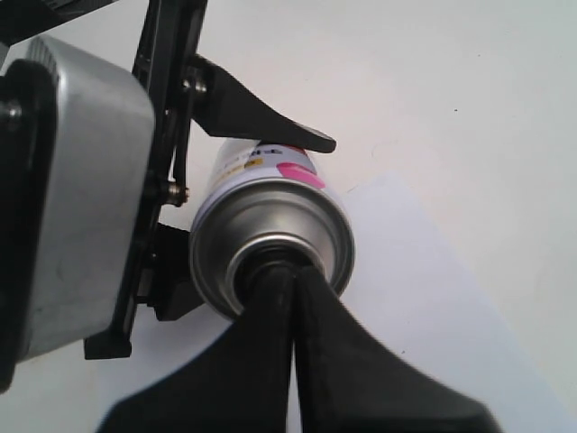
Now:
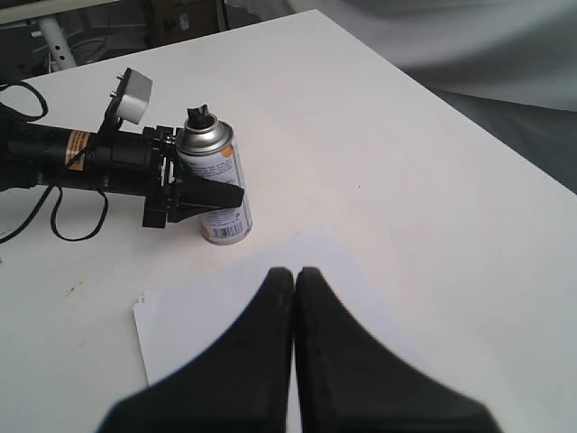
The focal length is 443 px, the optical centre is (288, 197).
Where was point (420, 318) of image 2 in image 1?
[567, 338]
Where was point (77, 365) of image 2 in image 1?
[23, 382]
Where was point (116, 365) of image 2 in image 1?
[67, 388]
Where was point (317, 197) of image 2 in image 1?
[381, 124]
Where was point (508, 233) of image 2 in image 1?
out of view
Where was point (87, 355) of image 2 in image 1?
[37, 368]
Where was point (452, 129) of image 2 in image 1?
out of view
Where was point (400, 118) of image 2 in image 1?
out of view
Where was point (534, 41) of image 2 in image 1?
out of view
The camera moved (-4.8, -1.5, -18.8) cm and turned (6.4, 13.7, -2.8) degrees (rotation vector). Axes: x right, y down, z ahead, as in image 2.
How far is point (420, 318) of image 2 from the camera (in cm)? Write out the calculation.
In image 1: (567, 338)
Lens distortion: small
With the camera's turn undone = (567, 338) rotated by (-6.4, -13.7, 2.8) degrees = (437, 386)
Disparity in y = 386 - 318 = 68 px
Pixels from centre = 386 - 197 = 189 px
Depth = (focal length × move down - pixels from centre × move ahead) / disparity = (443 × (-1.5) - 189 × (-18.8)) / 68 = (-664.5 - (-3553.2)) / 68 = 2888.7 / 68 = 42.5 cm
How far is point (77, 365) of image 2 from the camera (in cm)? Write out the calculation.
In image 1: (23, 382)
Lens distortion: small
With the camera's turn undone = (23, 382) rotated by (-6.4, -13.7, 2.8) degrees = (-187, 472)
Disparity in x = -187 - 77 = -264 px
Pixels from centre = -187 - 288 = -475 px
Depth = (focal length × move right - pixels from centre × move ahead) / disparity = (443 × (-4.8) - (-475) × (-18.8)) / (-264) = (-2126.4 - 8930) / (-264) = -11056.4 / (-264) = 41.9 cm
